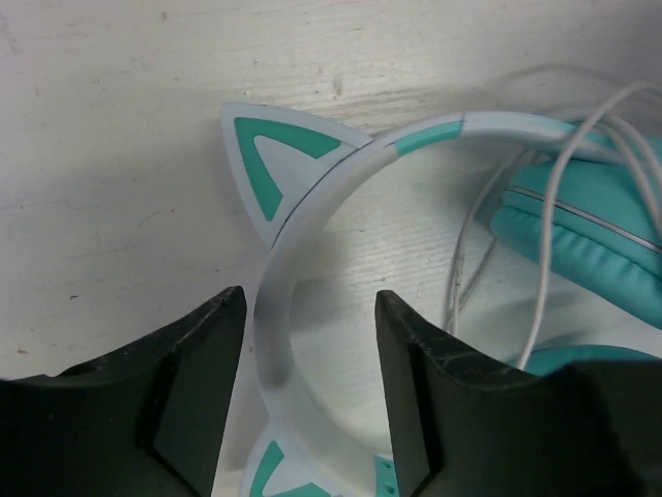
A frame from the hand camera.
the cat ear near (271, 157) distance from viewpoint: 14.9cm
3D dist the ear cup near (590, 233) to the cat ear near (271, 157): 11.6cm
farther from lens, the pale headband near (271, 343) or the ear cup near (590, 233): the pale headband
pixel (131, 211) camera depth: 16.5cm
pixel (524, 308) depth from viewpoint: 20.1cm
camera depth of pixel (141, 86): 15.5cm
